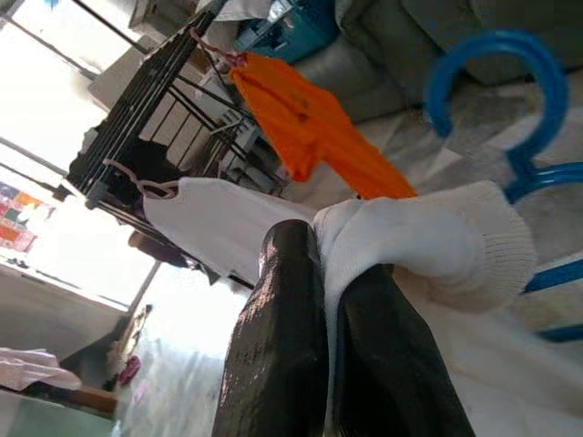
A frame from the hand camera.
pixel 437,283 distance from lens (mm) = 96
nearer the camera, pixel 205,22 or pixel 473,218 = pixel 473,218
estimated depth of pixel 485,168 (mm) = 1040
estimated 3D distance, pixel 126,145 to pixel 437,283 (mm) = 759
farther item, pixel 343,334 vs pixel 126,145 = pixel 126,145
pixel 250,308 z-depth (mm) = 65
